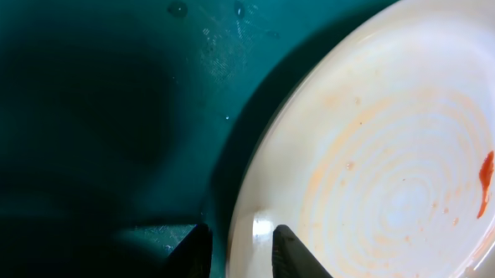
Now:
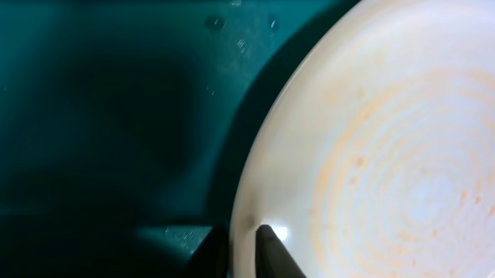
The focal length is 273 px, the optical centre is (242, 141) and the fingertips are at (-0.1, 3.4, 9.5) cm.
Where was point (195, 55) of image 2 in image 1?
[159, 43]
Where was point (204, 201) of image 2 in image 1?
[178, 200]
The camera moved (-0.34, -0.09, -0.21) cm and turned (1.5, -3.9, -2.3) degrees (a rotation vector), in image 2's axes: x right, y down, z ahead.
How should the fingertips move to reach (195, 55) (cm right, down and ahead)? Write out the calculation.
In image 1: (159, 43)
Lens distortion: small
Corrected for the turn = (159, 43) rotated by (-1.5, 3.9, 2.3) degrees = (183, 50)
Disparity in x = 183 − 195 = -12 px
Pixels from centre = 183 − 242 = -59 px
Depth = (focal length × move right − pixels from centre × move ahead) ÷ disparity = (273 × (-0.34) − (-59) × (-0.21)) ÷ (-12) = (-92.82 − 12.39) ÷ (-12) = -105.21 ÷ (-12) = 8.8 cm
Right of the camera = (x − centre x) × depth ÷ focal length = (195 − 242) × 8.8 ÷ 273 = -1.5 cm
Down from the camera = (y − centre y) × depth ÷ focal length = (55 − 141) × 8.8 ÷ 273 = -2.8 cm
Offset = (right, down, depth) − fingertips = (-1.5, -2.8, 8.8) − (-0.1, 3.4, 9.5) = (-1.4, -6.2, -0.7) cm
Between the fingers? no
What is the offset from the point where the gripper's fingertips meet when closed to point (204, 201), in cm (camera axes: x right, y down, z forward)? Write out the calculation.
In image 1: (178, 200)
Lens distortion: small
Corrected for the turn = (178, 200) rotated by (-1.5, 3.9, 2.3) degrees = (195, 204)
Disparity in x = 195 − 204 = -9 px, too small to triangulate
Depth by eye ≈ 10.1 cm
Right of the camera = (x − centre x) × depth ÷ focal length = (204 − 242) × 10.1 ÷ 273 = -1.4 cm
Down from the camera = (y − centre y) × depth ÷ focal length = (201 − 141) × 10.1 ÷ 273 = 2.2 cm
Offset = (right, down, depth) − fingertips = (-1.4, 2.2, 10.1) − (-0.1, 3.4, 9.5) = (-1.3, -1.2, 0.6) cm
Between the fingers? maybe
